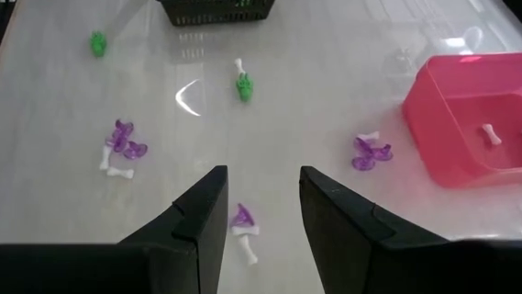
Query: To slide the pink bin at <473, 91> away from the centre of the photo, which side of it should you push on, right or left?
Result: left
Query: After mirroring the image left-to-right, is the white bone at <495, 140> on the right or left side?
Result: left
